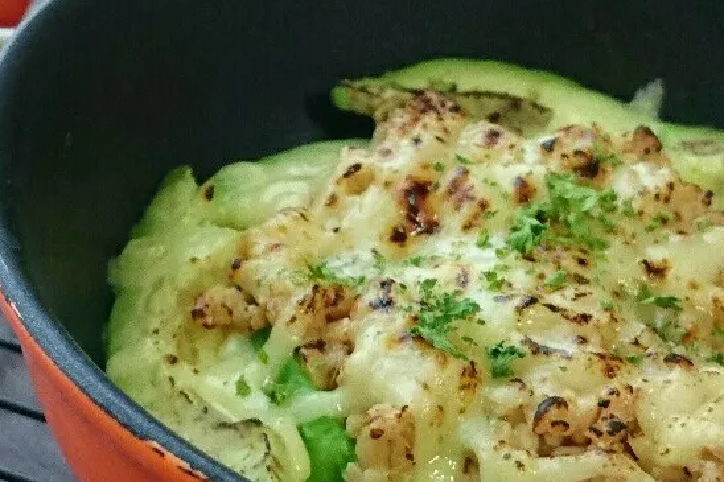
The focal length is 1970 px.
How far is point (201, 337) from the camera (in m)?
0.365
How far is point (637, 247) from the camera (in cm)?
37.0
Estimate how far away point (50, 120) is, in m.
0.361
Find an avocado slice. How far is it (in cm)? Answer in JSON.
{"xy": [490, 95], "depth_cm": 41.2}
